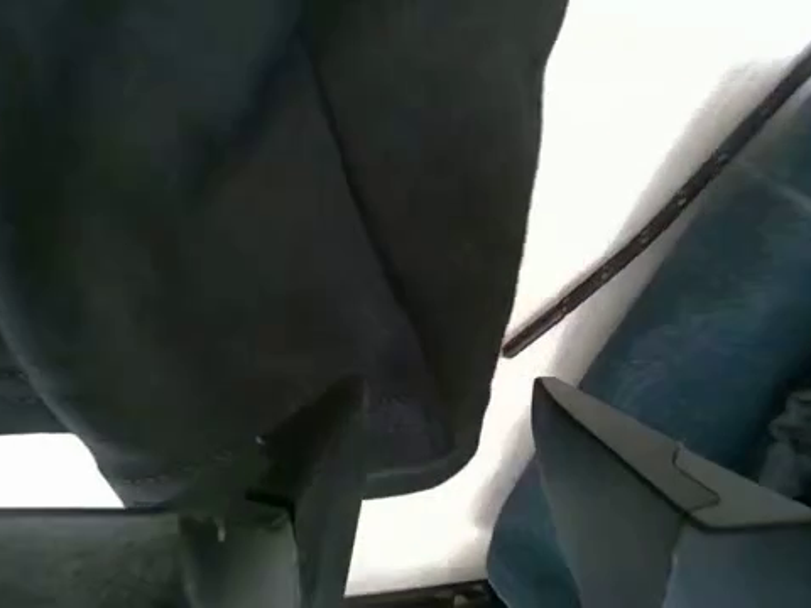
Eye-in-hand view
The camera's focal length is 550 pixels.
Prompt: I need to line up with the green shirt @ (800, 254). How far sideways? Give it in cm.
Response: Right by 9.2cm

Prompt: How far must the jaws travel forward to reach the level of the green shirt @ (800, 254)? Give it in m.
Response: About 0.037m

